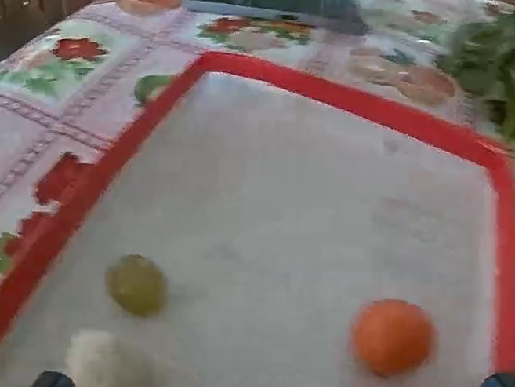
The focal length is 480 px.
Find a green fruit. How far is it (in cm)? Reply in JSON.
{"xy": [134, 282], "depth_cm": 18.8}
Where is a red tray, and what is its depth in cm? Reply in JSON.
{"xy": [507, 259], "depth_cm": 22.1}
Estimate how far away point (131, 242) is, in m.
0.216
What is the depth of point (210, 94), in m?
0.289
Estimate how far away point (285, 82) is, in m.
0.287
